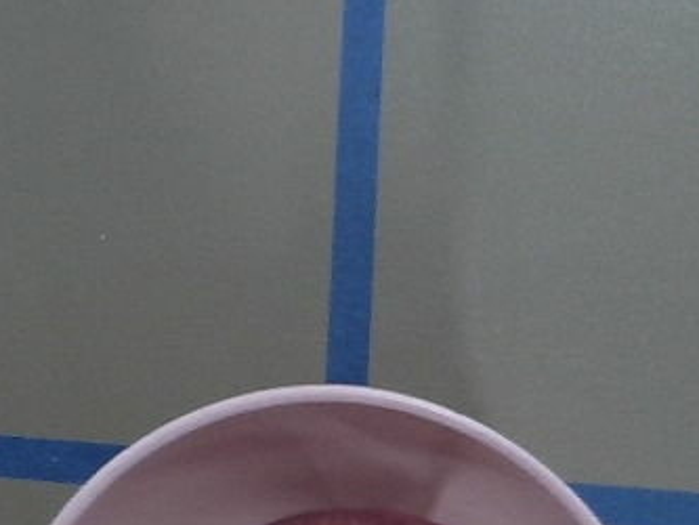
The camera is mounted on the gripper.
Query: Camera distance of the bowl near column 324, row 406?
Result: About 19.7 cm
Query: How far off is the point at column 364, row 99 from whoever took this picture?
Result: About 23.4 cm
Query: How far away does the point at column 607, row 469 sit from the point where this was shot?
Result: About 23.0 cm
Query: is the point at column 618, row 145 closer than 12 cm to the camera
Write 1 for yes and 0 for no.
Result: 0
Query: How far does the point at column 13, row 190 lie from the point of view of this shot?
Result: About 23.1 cm
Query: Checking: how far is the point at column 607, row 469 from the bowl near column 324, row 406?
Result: About 7.5 cm
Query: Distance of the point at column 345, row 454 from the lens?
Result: About 20.4 cm
